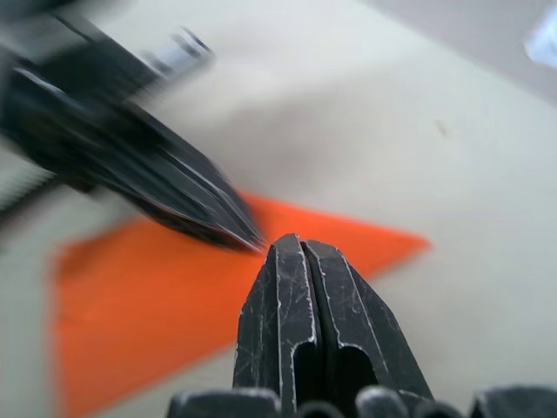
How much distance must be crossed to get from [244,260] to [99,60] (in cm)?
9.2

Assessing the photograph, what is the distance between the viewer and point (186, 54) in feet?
0.508

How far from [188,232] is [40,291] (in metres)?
0.065

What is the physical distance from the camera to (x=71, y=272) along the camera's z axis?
0.142m

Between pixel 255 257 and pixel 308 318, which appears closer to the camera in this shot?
pixel 308 318

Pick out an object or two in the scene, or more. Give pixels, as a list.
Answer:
- paper (156, 304)

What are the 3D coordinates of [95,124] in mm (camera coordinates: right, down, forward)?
(-63, -28, 116)

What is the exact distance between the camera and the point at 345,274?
0.074 metres

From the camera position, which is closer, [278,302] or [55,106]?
[278,302]

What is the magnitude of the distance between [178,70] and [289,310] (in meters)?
0.128

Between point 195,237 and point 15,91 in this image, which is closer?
point 15,91

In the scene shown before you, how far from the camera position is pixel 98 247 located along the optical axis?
14.8 cm

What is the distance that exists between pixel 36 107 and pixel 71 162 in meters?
0.021

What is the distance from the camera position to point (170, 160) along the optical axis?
0.442 feet

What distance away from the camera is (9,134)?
0.375ft

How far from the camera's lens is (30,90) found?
10.8cm

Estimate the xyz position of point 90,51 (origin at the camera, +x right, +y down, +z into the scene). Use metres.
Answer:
(-0.067, -0.055, 0.120)

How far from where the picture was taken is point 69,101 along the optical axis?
0.111 metres
